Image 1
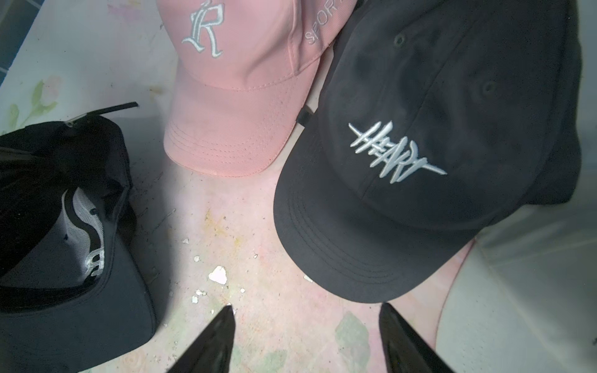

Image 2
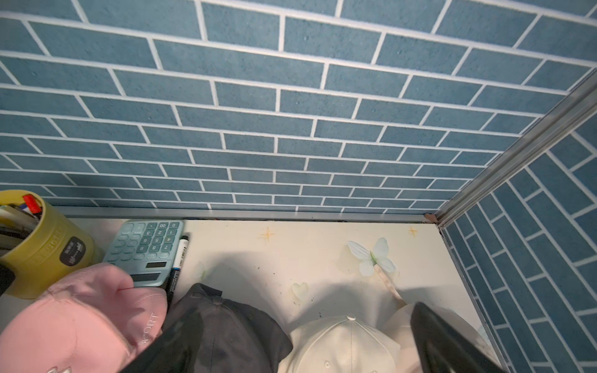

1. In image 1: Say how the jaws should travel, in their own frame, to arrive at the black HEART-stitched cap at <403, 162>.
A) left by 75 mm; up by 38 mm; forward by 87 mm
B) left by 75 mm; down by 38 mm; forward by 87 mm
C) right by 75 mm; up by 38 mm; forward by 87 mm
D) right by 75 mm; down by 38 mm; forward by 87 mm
C
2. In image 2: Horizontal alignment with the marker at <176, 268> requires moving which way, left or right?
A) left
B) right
A
